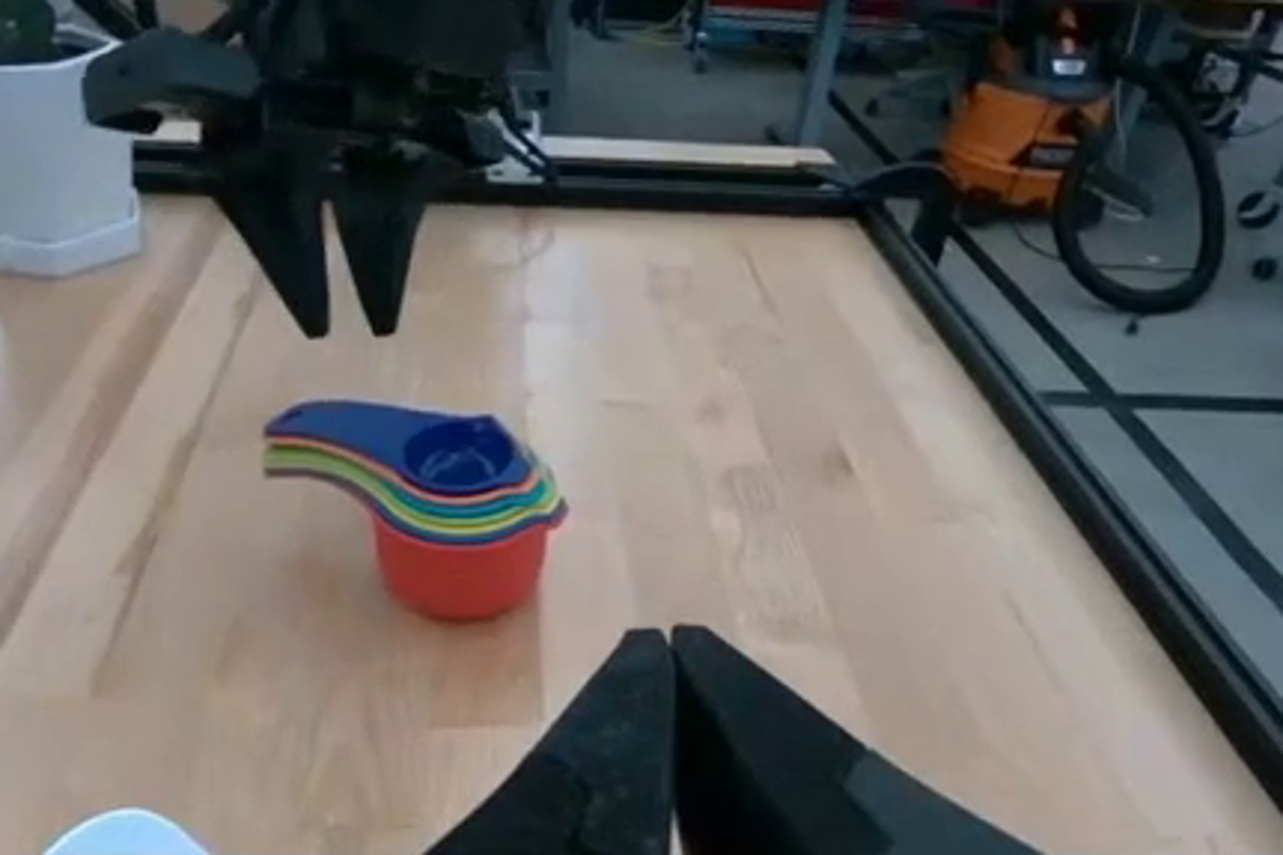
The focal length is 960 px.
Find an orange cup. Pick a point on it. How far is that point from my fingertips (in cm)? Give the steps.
Where the fingertips would meet: pixel (657, 659), depth: about 10.9 cm
Orange cup: pixel (453, 582), depth: about 41.8 cm
Forward = object depth - fingertip depth = 41.8 - 10.9 = 30.9 cm
Right of the fingertips: about -5.9 cm
Down from the fingertips: about 1.9 cm
Distance = sqrt(forward^2 + right^2 + down^2) = sqrt(30.9^2 + (-5.9)^2 + 1.9^2) = 31.5 cm
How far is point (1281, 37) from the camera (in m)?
3.498
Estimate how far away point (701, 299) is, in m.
0.709
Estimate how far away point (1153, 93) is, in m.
3.128
